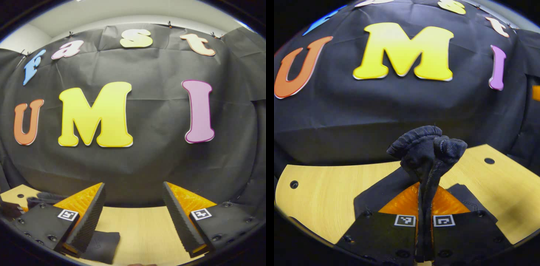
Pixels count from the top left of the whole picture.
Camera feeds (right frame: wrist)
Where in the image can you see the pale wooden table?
[321, 192]

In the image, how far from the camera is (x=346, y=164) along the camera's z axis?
394 millimetres

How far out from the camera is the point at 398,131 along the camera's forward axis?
0.386m

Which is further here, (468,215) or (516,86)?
(516,86)

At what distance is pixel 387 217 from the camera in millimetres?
61

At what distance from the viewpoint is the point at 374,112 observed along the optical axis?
343 mm

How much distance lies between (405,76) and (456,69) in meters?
0.193

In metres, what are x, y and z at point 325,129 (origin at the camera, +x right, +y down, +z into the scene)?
(-0.269, -0.016, 0.321)

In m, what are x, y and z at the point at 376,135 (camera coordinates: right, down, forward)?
(-0.099, 0.008, 0.374)

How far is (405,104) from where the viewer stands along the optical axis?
0.355 m

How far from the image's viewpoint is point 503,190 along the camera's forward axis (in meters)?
0.234

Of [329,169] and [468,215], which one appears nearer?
[468,215]

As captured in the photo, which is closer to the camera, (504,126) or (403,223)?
(403,223)

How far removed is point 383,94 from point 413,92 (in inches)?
3.57

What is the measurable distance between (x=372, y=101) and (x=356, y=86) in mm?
75

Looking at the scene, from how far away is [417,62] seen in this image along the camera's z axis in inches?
12.18

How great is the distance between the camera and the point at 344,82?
292 mm

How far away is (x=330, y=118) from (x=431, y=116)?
0.338 metres
